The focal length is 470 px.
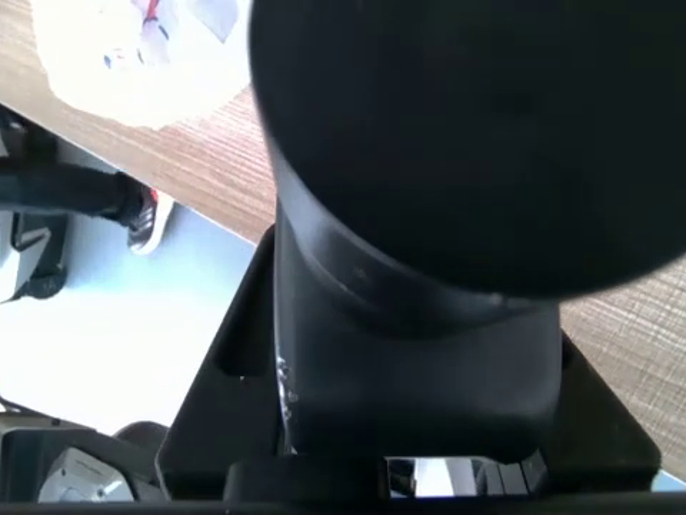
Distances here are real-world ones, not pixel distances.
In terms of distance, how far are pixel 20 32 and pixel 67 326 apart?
1358mm

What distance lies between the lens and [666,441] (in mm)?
246

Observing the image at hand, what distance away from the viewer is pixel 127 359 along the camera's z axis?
148.7 cm

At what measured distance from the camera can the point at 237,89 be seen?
0.365 m

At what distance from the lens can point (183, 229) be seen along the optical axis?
51.97 inches

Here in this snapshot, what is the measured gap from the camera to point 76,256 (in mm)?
1570

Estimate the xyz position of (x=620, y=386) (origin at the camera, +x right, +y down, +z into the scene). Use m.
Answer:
(0.150, 0.070, 0.254)

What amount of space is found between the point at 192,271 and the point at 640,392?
1.227 metres

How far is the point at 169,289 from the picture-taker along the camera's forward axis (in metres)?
1.378

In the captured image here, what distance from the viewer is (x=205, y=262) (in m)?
1.296

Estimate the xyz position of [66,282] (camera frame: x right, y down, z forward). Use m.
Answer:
(-0.968, 0.088, 1.604)

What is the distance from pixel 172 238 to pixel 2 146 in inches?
25.67

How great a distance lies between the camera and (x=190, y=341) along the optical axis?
135.8cm

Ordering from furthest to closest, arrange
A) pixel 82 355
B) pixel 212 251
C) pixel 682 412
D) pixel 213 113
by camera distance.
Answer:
1. pixel 82 355
2. pixel 212 251
3. pixel 213 113
4. pixel 682 412

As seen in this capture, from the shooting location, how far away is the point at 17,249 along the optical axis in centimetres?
144.0

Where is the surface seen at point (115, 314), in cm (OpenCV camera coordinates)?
(-74.3, 18.5, 150.2)

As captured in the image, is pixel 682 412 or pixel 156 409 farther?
pixel 156 409

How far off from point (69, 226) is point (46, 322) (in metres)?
0.387

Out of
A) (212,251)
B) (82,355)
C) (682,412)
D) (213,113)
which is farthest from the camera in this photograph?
(82,355)

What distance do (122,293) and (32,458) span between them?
107.8cm

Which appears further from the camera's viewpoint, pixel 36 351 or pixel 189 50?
pixel 36 351

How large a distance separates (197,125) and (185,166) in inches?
1.50

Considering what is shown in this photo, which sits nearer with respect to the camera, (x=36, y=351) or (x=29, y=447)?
(x=29, y=447)
